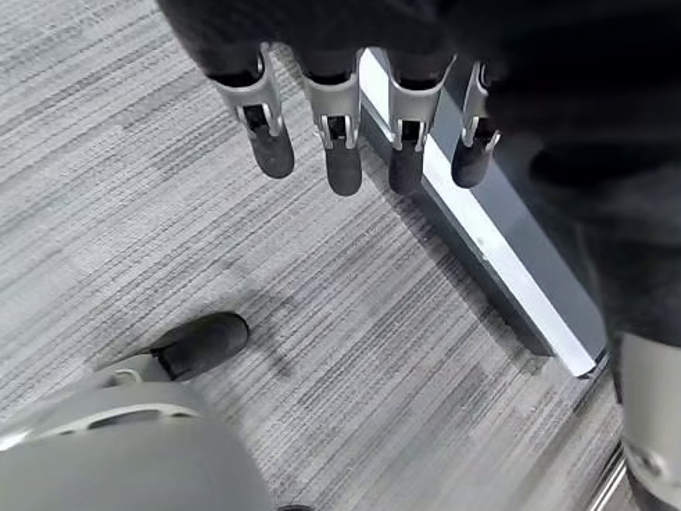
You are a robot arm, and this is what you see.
Q1. In three-dimensional space, how far apart are the spot at (301, 414) and the spot at (536, 495)? (in centimeters) Digits only.
A1. 40.4

Q2. how far is the spot at (329, 458) from the spot at (340, 436) in real life
(in centimeters) Digits only.
A2. 3.2

Q3. How far into the scene is the spot at (536, 495), counting from the camera? (in centimeters) Digits only.
A3. 65.0

Q4. 95 cm — is the spot at (429, 297) closer than that to the camera?
A4. yes

Q5. Find the depth of the spot at (444, 258). (in centimeters) Digits only.
A5. 65.7

Q6. How much distance separates the camera from the spot at (340, 436)? (in centimeters) Digits only.
A6. 59.2

